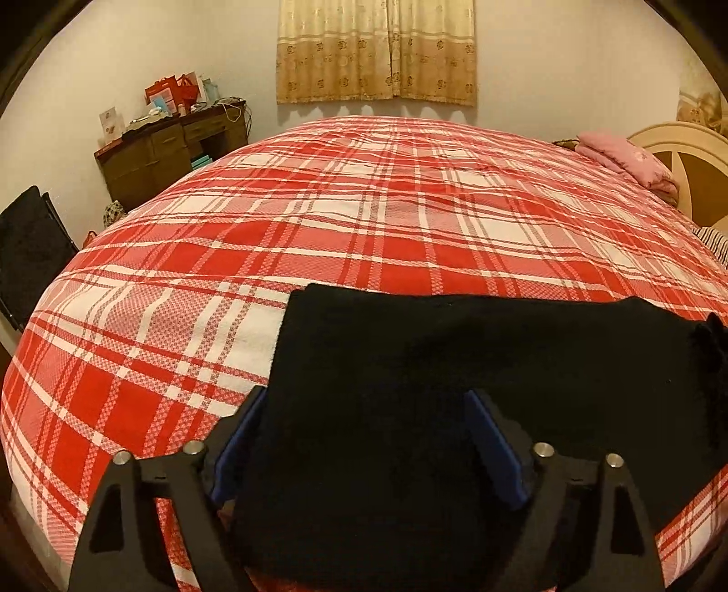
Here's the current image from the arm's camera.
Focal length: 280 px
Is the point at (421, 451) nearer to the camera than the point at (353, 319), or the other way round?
the point at (421, 451)
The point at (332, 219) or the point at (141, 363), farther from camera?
the point at (332, 219)
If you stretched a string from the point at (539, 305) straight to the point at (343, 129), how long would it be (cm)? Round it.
~82 centimeters
